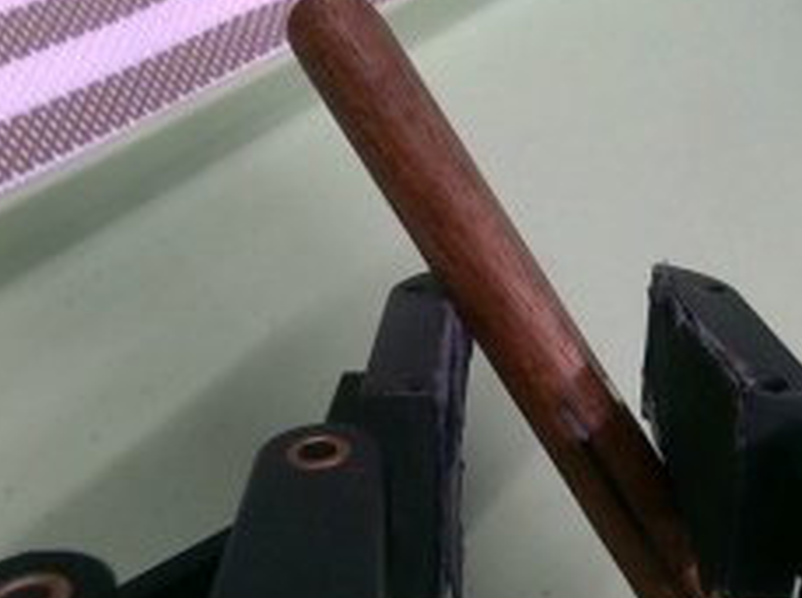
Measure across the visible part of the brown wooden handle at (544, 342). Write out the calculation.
Physical span ≈ 1.0 cm
Endpoints: (498, 372), (572, 326)
Span in pixels = √((572 - 498)² + (372 - 326)²) = 87 px
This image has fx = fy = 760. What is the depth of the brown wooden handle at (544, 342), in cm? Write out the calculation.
Depth = focal length · physical span / span in pixels = 760 · 1.0 / 87 = 8.7 cm
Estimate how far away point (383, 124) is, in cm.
8.5
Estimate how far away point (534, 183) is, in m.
0.17
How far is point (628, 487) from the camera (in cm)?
8.6
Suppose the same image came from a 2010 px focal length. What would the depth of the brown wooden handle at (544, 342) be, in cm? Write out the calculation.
Depth = focal length · physical span / span in pixels = 2010 · 1.0 / 87 = 23.1 cm
